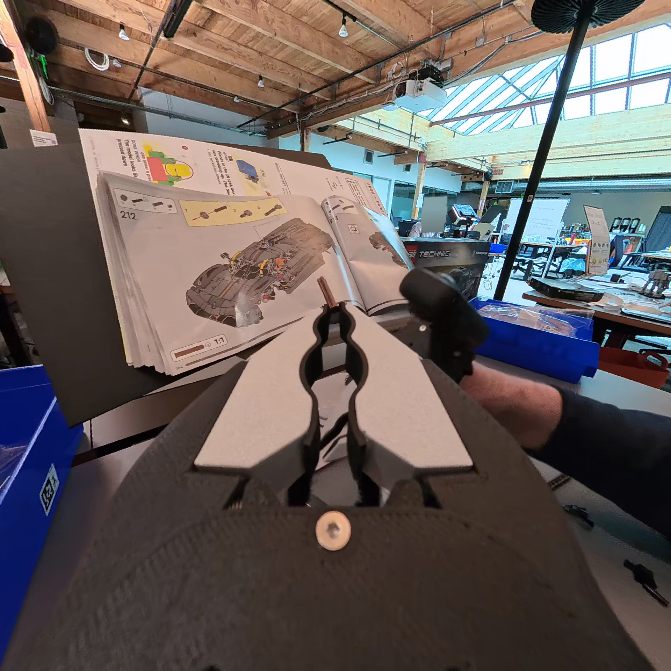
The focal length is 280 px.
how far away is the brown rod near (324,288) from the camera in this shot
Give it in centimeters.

15.3 centimeters

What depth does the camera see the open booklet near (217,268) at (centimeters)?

29.5 centimeters

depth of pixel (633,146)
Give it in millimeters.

4719 millimeters

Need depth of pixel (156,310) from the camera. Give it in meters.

0.254 meters

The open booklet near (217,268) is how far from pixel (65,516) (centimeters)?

29.4 centimeters

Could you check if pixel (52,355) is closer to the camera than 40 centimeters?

yes

